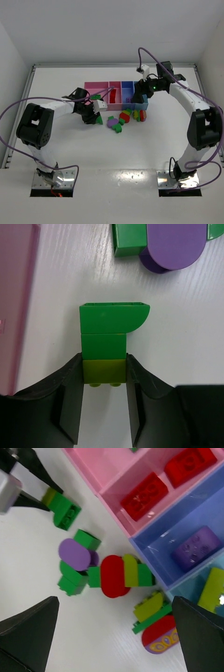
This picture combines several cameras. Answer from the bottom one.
required lateral move for the yellow brick at pixel (214, 588): Right
left or right from the gripper to the purple brick at pixel (196, 545): Right
forward gap from the gripper tips along the approach axis to the loose legos at pixel (119, 575): 10.4 centimeters
TCP lateral offset to the loose legos at pixel (119, 575): Right 0.6 centimeters
camera-to-purple brick at pixel (196, 545) distance: 26.1 centimeters
